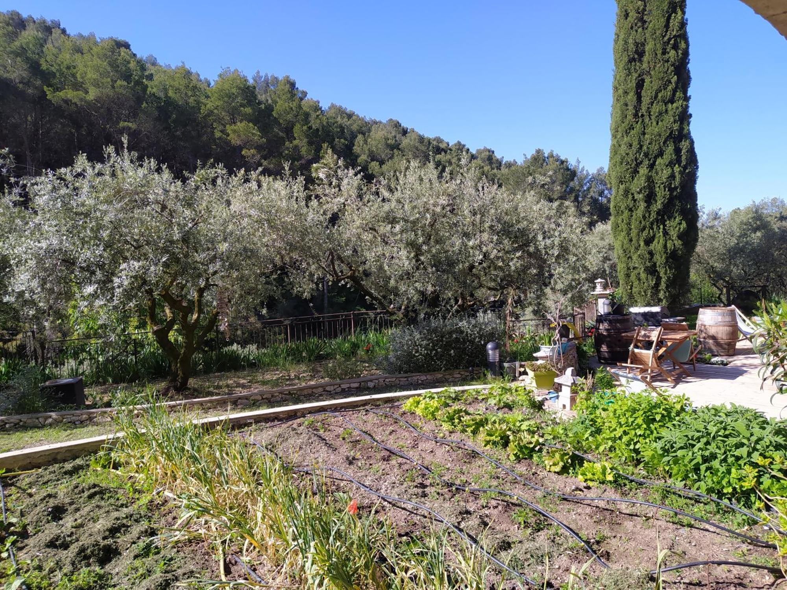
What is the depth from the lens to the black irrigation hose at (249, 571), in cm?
228.5
